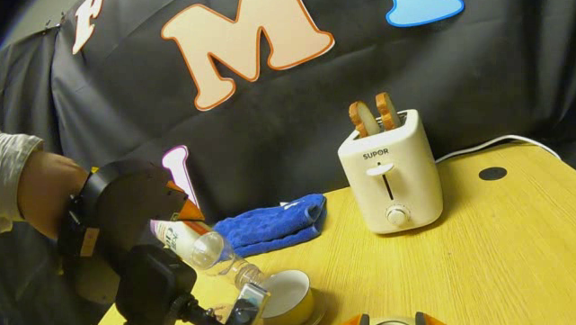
- What is the direct line distance between pixel (260, 183) and the cream toaster at (392, 175)?
A. 509 mm B. 1024 mm C. 253 mm D. 126 mm
- A.
- How far is pixel (260, 183) beyond pixel (301, 122) as seen from the camera?
A. 54 mm B. 544 mm C. 117 mm D. 252 mm
- C.
- Now find how far the blue cloth at (270, 224) is from pixel (301, 122).
A. 286 mm B. 132 mm
- A.
- Identify whichever of the cream toaster at (392, 175) and the blue cloth at (270, 224) lies farther from the camera.
A. the blue cloth B. the cream toaster
- A.
- Camera-to-pixel (316, 282) range?
A. 1412 mm B. 393 mm C. 602 mm D. 922 mm
- B.
- Pixel (516, 288) further away than pixel (403, 162)?
A. No B. Yes
- A.
- If you stretched a string from pixel (385, 42) straight to pixel (516, 288), how long would it be?
A. 582 mm B. 1186 mm
- A.
- For my depth test, please say which of pixel (202, 100) and pixel (385, 42) is the farther object.
A. pixel (385, 42) B. pixel (202, 100)
- B.
